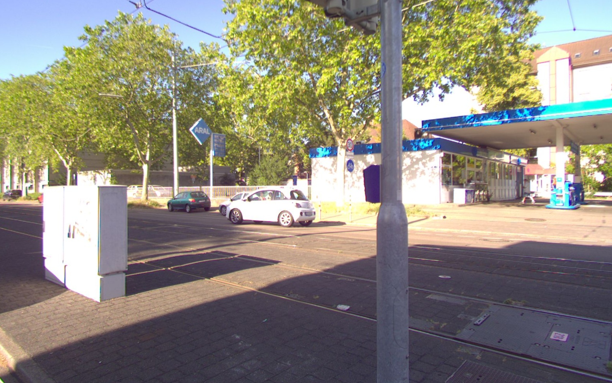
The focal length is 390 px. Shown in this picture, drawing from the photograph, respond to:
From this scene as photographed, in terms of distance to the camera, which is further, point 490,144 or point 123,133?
point 123,133

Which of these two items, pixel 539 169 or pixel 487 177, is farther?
pixel 539 169

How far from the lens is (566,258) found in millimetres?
7720

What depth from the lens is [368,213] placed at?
785 inches

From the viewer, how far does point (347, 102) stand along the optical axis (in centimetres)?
2196

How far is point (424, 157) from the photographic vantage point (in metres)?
23.6

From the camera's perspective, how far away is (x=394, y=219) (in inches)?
706

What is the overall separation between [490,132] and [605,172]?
2625 centimetres

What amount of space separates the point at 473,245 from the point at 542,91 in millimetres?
51643

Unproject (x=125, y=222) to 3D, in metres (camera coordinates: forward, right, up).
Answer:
(4.79, -2.29, -0.37)

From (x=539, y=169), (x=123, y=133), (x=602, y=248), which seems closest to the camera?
(x=602, y=248)

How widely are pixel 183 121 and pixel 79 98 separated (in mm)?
8594

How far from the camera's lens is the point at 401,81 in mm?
1943

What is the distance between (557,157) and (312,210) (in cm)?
4877

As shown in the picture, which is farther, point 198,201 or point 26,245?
point 198,201

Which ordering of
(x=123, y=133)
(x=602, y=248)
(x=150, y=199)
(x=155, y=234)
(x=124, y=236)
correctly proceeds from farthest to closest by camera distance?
1. (x=150, y=199)
2. (x=123, y=133)
3. (x=155, y=234)
4. (x=602, y=248)
5. (x=124, y=236)

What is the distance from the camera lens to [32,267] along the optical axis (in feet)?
21.9

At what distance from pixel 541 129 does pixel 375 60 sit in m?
25.5

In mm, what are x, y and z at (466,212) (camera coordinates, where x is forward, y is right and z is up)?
(19507, 7935, -994)

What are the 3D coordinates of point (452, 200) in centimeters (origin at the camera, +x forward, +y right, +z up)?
(2484, 924, -51)

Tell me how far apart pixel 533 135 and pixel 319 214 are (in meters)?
19.4

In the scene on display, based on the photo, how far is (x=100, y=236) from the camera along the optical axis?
180 inches

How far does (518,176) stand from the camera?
1689 inches
